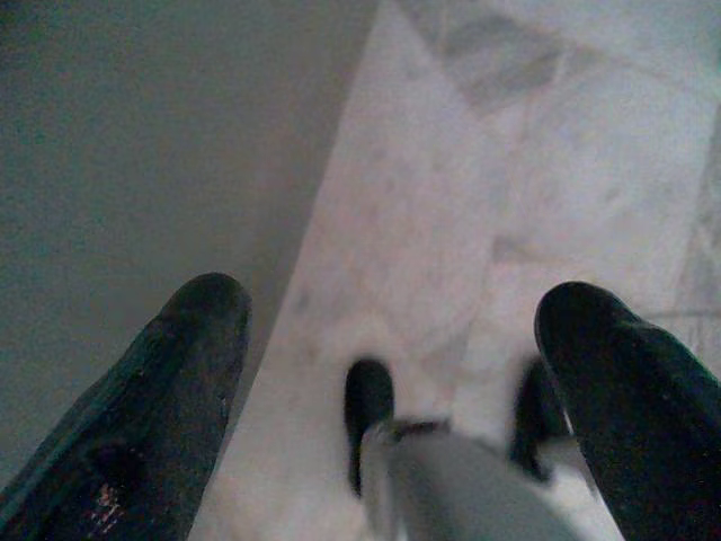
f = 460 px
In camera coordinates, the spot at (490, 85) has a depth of 27.5 in.
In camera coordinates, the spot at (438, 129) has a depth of 27.0 in.
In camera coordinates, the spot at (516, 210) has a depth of 27.1 in.
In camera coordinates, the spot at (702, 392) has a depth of 2.5 in.
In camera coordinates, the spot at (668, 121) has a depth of 28.7 in.
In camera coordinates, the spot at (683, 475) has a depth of 2.4 in.
